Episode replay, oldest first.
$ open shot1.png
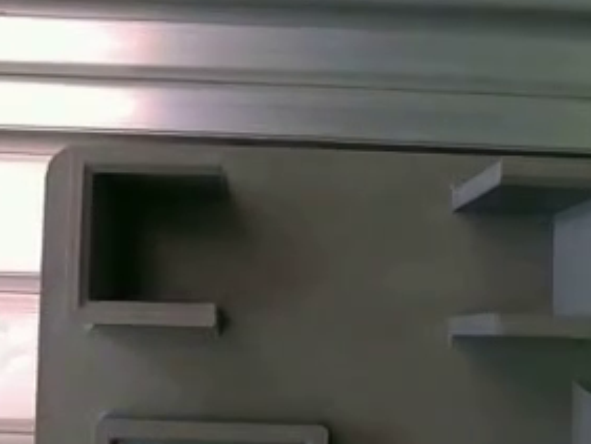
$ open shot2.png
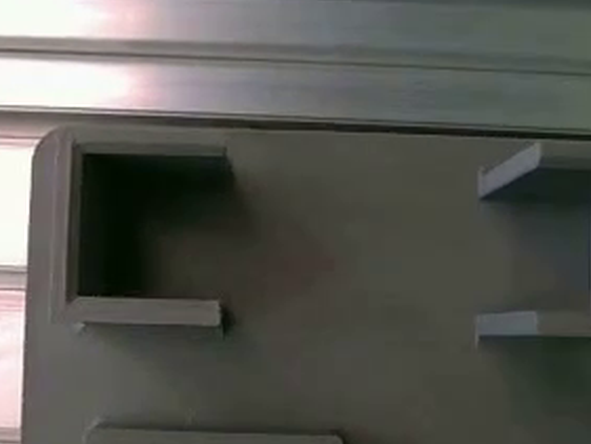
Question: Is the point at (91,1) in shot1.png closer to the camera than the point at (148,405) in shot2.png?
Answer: no

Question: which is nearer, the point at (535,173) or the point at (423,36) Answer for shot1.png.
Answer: point at (535,173)

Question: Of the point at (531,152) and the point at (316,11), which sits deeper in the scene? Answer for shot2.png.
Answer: point at (316,11)

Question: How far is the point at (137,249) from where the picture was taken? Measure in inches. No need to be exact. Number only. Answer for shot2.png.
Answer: 8

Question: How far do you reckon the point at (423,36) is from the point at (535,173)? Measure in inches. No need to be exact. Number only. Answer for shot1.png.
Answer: 3

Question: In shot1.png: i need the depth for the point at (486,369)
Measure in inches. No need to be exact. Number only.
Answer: 9

